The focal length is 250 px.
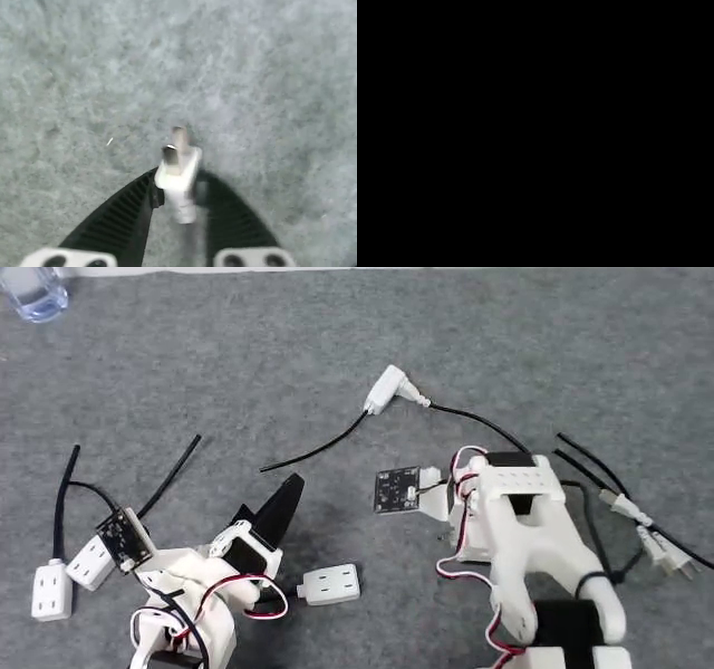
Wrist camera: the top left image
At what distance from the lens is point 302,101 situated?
4.25 inches

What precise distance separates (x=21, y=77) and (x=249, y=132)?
0.329 ft

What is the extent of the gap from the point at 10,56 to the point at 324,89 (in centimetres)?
12.9

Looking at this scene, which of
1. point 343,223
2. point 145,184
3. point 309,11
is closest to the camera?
point 309,11

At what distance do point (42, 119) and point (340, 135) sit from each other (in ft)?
0.440

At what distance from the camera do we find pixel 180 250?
14.9cm

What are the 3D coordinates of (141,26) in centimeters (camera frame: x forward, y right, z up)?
(9.6, -1.6, 4.1)

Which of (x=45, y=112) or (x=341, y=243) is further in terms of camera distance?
(x=341, y=243)

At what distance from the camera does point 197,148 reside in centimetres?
11.8

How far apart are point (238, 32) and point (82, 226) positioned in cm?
9.0

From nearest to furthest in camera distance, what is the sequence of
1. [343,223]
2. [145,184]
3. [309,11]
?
[309,11] < [145,184] < [343,223]

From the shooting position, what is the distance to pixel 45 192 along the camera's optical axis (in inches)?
5.01

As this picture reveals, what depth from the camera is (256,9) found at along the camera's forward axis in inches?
3.64

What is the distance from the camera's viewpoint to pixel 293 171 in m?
0.124

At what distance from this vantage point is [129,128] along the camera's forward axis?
0.114 metres

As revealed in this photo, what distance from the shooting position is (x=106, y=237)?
8.3 centimetres

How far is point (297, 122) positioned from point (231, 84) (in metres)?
0.035

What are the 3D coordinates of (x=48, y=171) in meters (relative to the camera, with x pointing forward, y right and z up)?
(0.122, -0.065, -0.018)

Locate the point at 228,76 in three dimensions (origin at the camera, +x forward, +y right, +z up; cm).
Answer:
(10.4, 1.8, 2.4)

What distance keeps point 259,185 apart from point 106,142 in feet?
0.257

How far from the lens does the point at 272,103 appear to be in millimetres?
108

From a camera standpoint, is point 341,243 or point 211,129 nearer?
point 211,129

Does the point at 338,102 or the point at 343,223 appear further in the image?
the point at 343,223
